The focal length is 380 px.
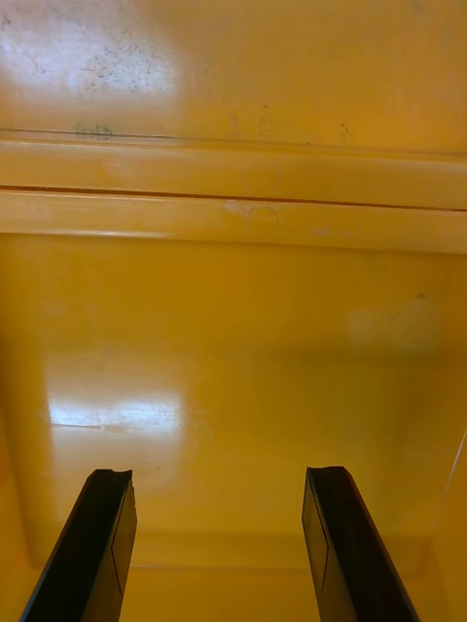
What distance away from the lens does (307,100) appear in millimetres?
176

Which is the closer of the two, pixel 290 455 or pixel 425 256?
pixel 425 256

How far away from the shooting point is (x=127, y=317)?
0.216 metres

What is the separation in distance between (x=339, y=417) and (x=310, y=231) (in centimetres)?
15.1

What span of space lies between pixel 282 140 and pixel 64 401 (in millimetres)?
197

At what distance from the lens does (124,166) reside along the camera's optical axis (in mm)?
126

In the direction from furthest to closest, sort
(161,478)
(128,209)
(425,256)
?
1. (161,478)
2. (425,256)
3. (128,209)

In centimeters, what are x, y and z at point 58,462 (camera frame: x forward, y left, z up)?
(25.5, 11.1, -10.8)

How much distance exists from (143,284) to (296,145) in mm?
106

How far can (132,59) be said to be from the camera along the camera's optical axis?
17.0 cm

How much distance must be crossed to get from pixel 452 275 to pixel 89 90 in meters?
0.207

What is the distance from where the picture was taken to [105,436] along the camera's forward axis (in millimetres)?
247

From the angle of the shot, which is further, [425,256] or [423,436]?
[423,436]

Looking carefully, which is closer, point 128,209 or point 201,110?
point 128,209

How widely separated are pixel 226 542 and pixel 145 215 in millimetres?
259

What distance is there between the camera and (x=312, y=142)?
0.600 feet

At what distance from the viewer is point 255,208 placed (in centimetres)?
13.1

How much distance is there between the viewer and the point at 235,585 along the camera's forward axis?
28.7cm

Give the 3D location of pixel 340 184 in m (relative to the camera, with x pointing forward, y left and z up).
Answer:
(0.128, -0.039, 0.039)

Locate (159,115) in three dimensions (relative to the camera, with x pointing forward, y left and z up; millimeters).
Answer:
(179, 31, 88)

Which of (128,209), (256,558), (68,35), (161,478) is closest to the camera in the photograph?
(128,209)

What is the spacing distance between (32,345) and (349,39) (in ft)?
0.745

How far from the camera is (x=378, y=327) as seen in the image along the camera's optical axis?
0.218m
